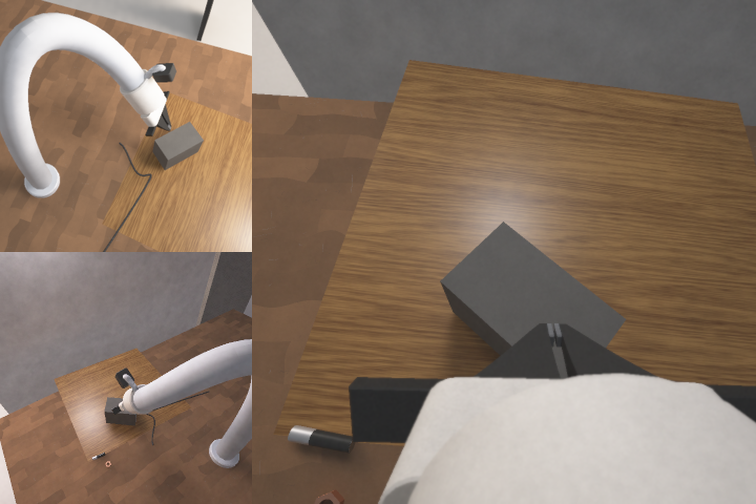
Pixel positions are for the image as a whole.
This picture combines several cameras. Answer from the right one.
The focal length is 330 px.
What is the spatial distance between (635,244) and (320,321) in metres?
0.297

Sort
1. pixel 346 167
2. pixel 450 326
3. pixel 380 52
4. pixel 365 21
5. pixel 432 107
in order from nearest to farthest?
pixel 450 326
pixel 346 167
pixel 432 107
pixel 365 21
pixel 380 52

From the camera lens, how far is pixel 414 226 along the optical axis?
1.079ft

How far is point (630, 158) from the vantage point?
14.78 inches

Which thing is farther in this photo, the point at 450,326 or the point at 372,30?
the point at 372,30

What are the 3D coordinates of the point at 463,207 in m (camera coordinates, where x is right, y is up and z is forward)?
(-0.040, 0.046, 0.340)

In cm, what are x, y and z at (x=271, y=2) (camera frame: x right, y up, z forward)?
(-36.2, 39.1, 54.0)

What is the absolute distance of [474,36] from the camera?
22.39 inches

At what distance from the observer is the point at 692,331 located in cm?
29.1

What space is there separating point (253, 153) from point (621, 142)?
0.403 metres

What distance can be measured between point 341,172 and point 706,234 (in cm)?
38.6

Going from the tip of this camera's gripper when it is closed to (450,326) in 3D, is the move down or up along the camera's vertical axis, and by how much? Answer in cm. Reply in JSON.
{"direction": "down", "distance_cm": 2.7}

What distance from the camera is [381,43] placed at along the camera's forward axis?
590 mm

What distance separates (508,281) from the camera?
0.736ft

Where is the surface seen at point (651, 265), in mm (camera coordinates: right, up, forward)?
(146, -13, 318)

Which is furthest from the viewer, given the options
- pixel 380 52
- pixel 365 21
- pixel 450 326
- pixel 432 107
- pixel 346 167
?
pixel 380 52

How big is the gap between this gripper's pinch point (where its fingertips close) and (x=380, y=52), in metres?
0.641

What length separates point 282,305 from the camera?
0.962 ft

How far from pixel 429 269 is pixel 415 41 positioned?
47.6 cm

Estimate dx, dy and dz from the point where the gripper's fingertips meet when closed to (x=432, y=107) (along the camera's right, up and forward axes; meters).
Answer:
(-0.108, 0.208, 0.238)

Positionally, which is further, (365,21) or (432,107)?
(365,21)

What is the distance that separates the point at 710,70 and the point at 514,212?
549mm

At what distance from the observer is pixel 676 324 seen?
11.53 inches

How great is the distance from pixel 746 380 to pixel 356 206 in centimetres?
39.2

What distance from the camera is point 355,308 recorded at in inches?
11.54
